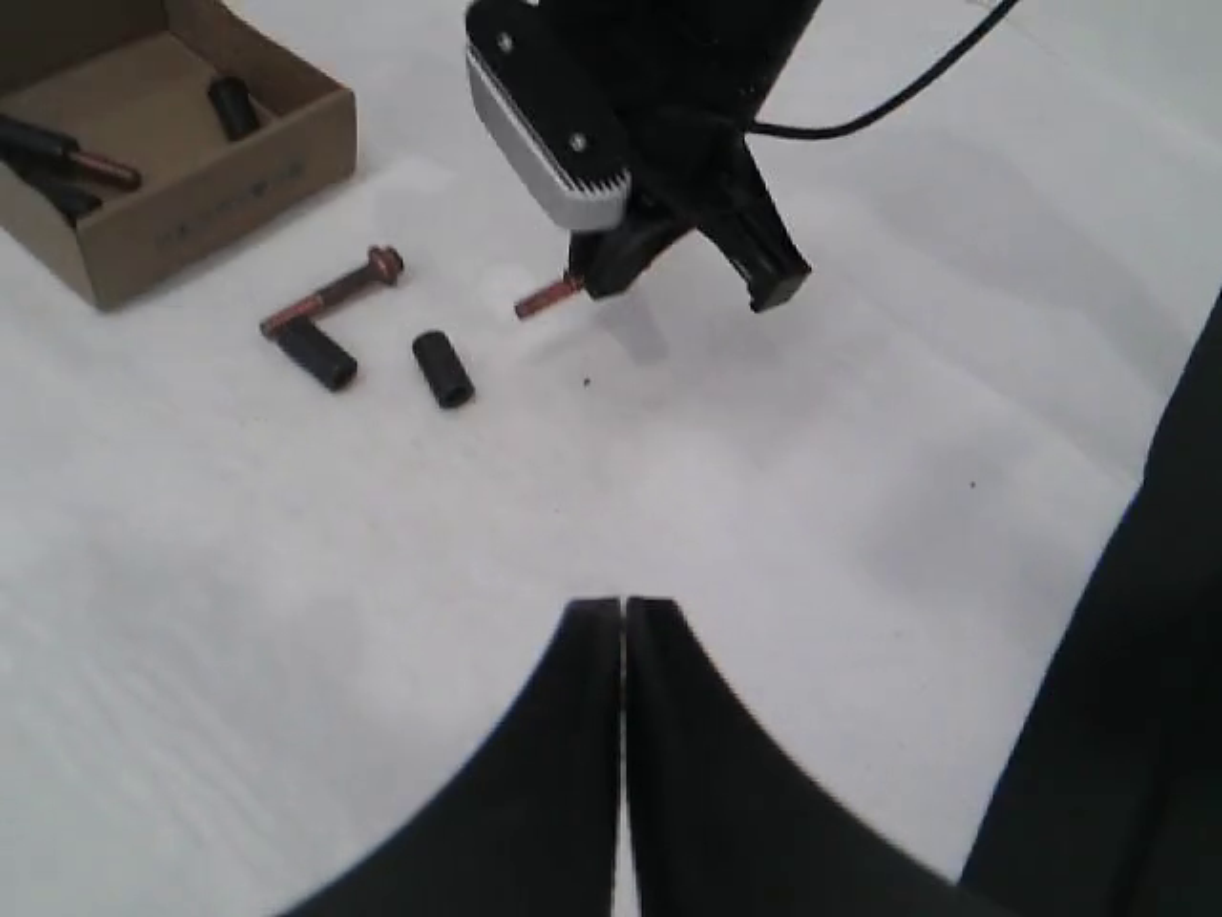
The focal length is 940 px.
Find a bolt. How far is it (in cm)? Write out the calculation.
Pixel: (384, 268)
Opposite edges: (260, 328), (400, 258)
Size in the image = √((400 − 260)² + (328 − 258)²) = 157 px
Actual size ≈ 7.6 cm
Distance from the camera = focal length × actual size ÷ size in the image = 940 × 7.6 ÷ 157 = 45.5 cm
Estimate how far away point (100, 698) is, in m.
0.34
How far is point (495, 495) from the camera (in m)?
0.42
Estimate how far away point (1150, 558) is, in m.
0.49
